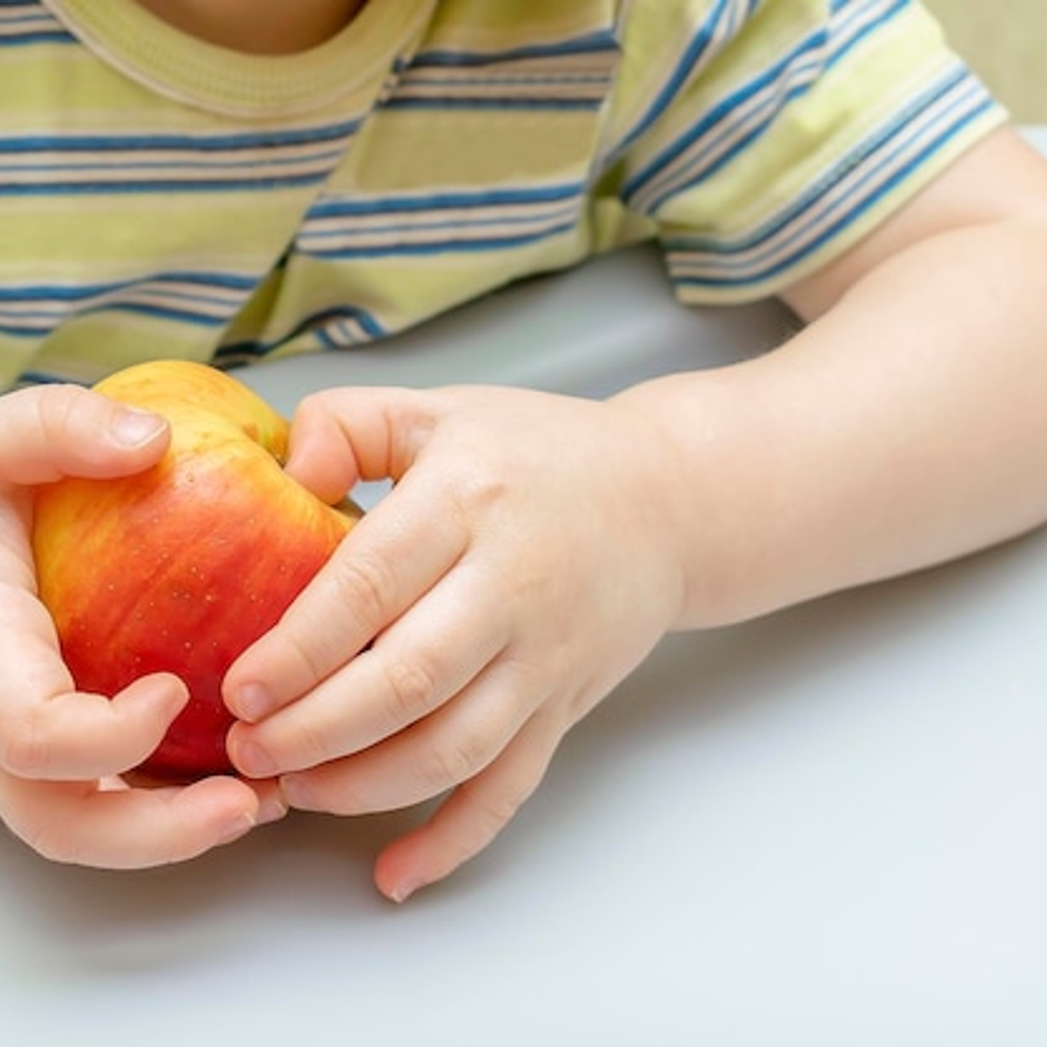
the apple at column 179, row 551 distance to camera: 444 mm.
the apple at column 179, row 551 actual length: 66 mm.
